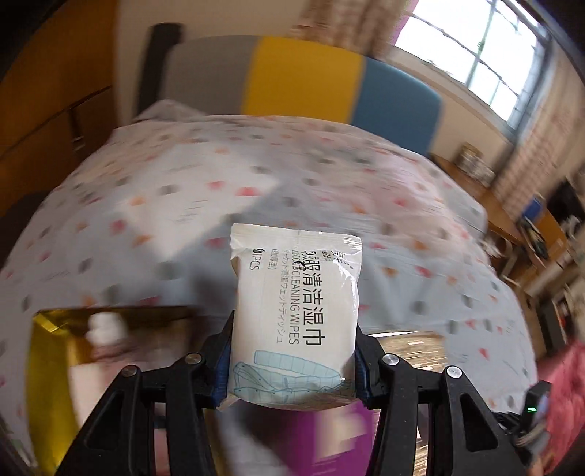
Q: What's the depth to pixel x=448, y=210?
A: 49.4 cm
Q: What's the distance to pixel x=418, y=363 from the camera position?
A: 17.7 cm
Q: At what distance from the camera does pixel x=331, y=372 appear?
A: 7.9 cm
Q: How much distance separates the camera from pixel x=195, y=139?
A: 44.6 cm
